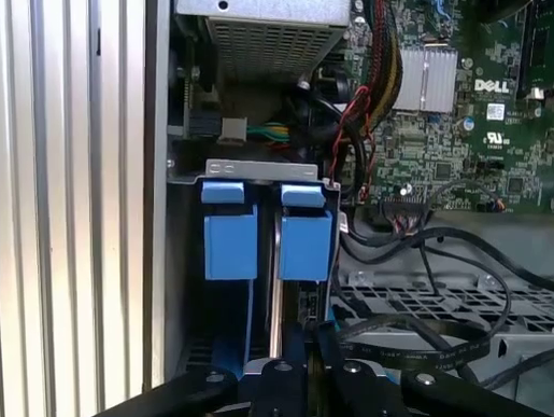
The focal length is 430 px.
Of the two, the blue-framed disk near column 304, row 242 and the spot at column 434, row 157, the farther is the spot at column 434, row 157.
From the lens, the spot at column 172, row 294 is about 7 inches away.
The z-distance from the camera to the spot at column 483, row 69 is 12 inches.
